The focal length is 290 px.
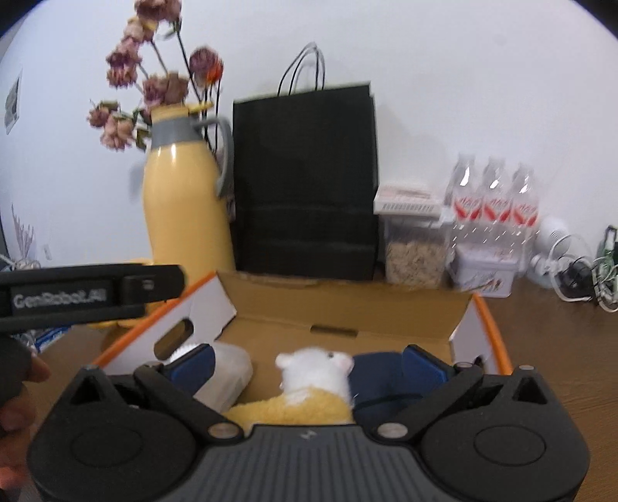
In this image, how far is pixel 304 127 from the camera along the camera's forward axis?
42.0cm

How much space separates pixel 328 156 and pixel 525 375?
0.42m

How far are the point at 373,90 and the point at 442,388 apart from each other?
1.796 ft

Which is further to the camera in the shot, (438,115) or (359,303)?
(438,115)

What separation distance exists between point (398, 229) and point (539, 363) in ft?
0.93

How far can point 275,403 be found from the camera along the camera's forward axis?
0.608 feet

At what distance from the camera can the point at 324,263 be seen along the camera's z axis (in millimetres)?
495

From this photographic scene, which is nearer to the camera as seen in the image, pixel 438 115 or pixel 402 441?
pixel 402 441

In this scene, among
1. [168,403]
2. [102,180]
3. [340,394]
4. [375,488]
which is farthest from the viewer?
[102,180]

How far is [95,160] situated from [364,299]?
3.195 feet

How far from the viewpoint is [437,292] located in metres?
0.29

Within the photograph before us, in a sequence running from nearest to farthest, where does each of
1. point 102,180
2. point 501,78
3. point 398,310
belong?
point 398,310 < point 501,78 < point 102,180

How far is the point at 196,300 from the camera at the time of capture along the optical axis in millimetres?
328

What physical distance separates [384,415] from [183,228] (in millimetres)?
356

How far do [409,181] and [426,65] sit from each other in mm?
243

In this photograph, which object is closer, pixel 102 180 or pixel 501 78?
pixel 501 78

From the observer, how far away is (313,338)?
345 millimetres

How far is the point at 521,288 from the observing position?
1.382 ft

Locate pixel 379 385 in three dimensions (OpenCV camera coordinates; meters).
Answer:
(0.059, 0.090, 0.226)

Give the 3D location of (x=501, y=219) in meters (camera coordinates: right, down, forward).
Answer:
(0.347, -0.106, 0.428)

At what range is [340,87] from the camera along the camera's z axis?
0.37 m

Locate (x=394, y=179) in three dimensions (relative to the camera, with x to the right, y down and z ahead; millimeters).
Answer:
(163, -191, 513)

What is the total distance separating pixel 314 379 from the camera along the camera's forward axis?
0.21 metres
